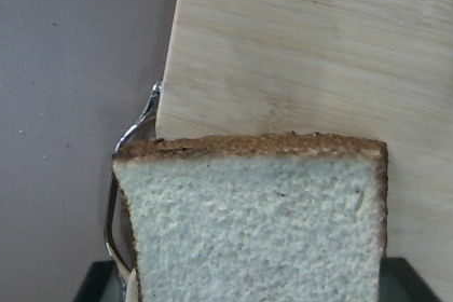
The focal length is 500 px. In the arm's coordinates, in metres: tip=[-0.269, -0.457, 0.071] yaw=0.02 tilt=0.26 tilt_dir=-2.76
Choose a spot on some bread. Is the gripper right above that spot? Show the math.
Bread: pixel (261, 230)
Spot straight below the gripper: (263, 223)
Error right in the picture ~ 0.000 m
Error up in the picture ~ -0.003 m
Picture right, in the arm's axes = (cos(yaw), sin(yaw)) = (cos(0.02), sin(0.02)) = (1.000, 0.020)
Picture up, in the arm's axes = (-sin(yaw), cos(yaw)) = (-0.020, 1.000)
Move = error right * picture right + error up * picture up = 0.000 * (1.000, 0.020) + (-0.003) * (-0.020, 1.000) = (0.000, -0.003) m
New position = tip + move = (-0.269, -0.457) + (0.000, -0.003) = (-0.269, -0.460) m
Distance to move = sqrt(0.000**2 + (-0.003)**2) = 0.003 m
Lined up (within 0.02 m)? 0.003 < 0.02, so yes
